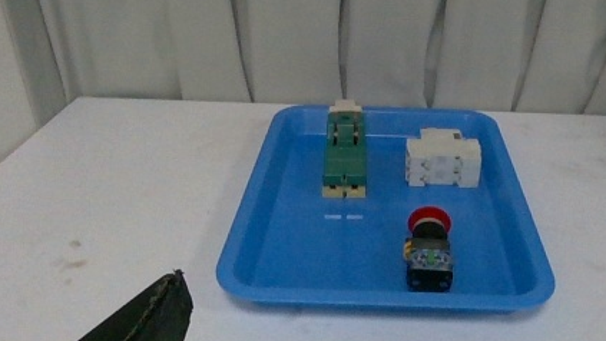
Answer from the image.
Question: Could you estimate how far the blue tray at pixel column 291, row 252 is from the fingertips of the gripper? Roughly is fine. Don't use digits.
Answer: Sixteen inches

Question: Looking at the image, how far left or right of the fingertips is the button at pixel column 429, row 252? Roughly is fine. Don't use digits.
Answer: Two inches to the right

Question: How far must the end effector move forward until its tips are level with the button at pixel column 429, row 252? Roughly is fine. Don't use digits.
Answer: Eleven inches

